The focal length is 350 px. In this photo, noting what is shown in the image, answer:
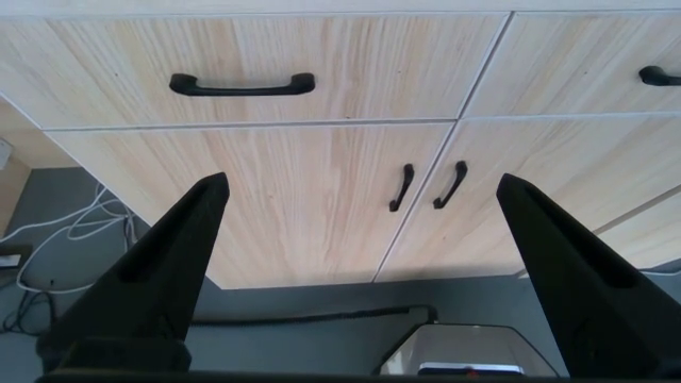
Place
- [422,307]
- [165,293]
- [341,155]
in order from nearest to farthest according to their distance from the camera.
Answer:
[165,293] < [341,155] < [422,307]

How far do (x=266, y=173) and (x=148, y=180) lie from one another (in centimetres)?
15.5

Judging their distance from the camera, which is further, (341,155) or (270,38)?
(341,155)

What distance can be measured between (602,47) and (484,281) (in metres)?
0.889

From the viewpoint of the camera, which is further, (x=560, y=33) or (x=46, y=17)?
(x=560, y=33)

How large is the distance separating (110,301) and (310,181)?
1.367ft

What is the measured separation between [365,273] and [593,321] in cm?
87.2

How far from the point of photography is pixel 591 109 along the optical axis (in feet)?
1.310

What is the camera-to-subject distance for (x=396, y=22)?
11.11 inches

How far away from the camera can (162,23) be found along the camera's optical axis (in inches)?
10.55

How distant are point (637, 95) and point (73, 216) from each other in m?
1.355

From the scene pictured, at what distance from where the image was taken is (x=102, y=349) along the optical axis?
65 millimetres

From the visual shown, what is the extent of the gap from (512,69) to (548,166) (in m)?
0.230

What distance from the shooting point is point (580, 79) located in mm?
355

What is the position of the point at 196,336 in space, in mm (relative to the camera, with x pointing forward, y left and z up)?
(969, 407, -389)

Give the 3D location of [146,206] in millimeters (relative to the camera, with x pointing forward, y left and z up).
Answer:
(524, 294, -17)

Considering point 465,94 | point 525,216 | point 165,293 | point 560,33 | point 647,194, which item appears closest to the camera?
point 165,293

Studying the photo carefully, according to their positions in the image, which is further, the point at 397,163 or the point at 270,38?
the point at 397,163

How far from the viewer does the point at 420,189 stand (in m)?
0.537

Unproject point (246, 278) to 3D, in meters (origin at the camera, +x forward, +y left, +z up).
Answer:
(0.893, 0.247, -0.209)

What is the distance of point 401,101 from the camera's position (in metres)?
0.364

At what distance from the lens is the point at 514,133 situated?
428mm

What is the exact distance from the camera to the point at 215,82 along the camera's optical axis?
1.063 feet
